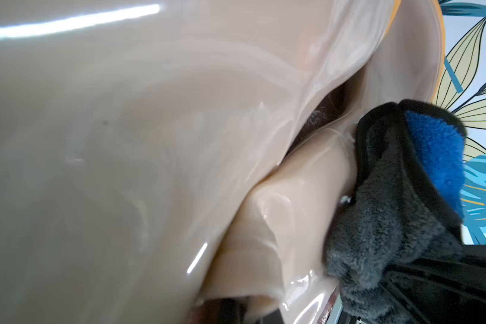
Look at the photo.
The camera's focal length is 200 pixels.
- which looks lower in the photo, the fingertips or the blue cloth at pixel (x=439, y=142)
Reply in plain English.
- The fingertips are lower in the photo.
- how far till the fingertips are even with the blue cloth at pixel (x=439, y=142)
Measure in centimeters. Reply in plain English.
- The along-axis distance from the fingertips to the blue cloth at pixel (x=439, y=142) works out to 4.6 cm.
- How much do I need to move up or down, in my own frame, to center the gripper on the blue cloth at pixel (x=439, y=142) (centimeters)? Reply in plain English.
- Seen from the wrist camera, the blue cloth at pixel (x=439, y=142) sits off the gripper axis vertically, at 4.1 cm up.
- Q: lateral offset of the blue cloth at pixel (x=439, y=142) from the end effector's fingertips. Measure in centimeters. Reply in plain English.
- Relative to the jaws, the side-to-side position of the blue cloth at pixel (x=439, y=142) is 11.2 cm to the right.
